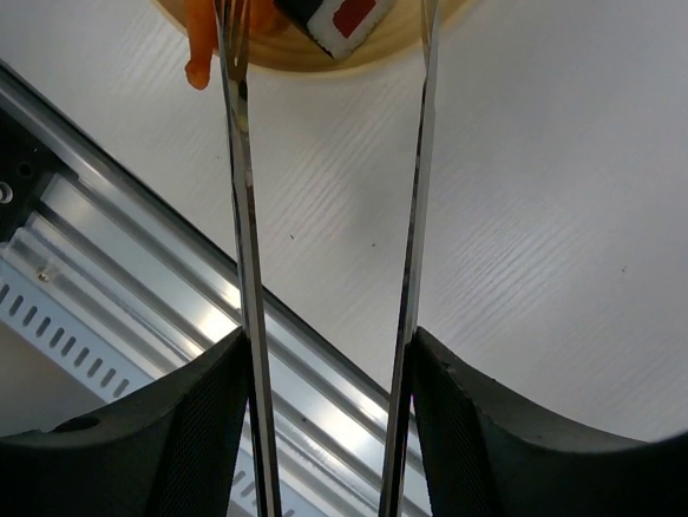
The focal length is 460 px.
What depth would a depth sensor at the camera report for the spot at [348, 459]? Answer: The spot at [348, 459] sits about 29.8 centimetres away.
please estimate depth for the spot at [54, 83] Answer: 25.9 centimetres, roughly.
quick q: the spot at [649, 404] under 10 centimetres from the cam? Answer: Nope
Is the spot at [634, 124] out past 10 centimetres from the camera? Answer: Yep
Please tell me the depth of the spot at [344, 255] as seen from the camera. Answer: The spot at [344, 255] sits about 26.5 centimetres away.
